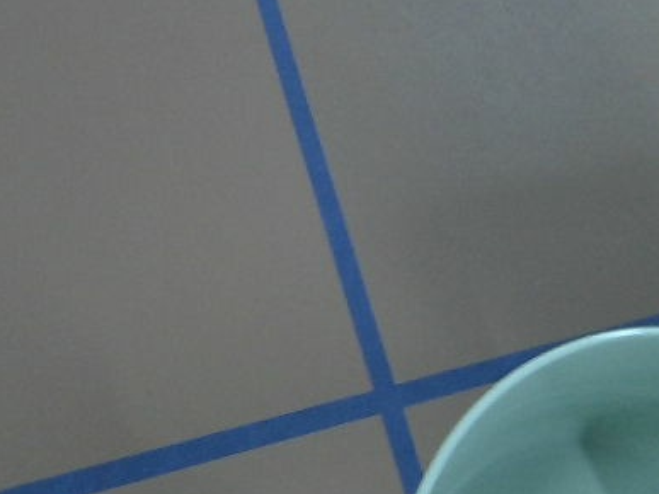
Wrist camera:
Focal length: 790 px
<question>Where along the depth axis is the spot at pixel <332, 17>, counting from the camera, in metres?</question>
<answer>Approximately 0.380m.</answer>
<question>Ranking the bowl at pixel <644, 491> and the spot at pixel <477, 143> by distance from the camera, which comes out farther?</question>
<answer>The spot at pixel <477, 143>.</answer>
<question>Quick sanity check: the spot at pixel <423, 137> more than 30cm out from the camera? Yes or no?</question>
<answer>Yes.</answer>
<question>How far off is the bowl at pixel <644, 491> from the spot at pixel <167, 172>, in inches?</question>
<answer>Approximately 8.7in.</answer>
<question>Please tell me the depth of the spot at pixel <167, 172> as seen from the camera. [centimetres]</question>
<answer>Approximately 34.0cm.</answer>
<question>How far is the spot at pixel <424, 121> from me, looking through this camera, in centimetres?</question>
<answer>Approximately 37.5cm.</answer>
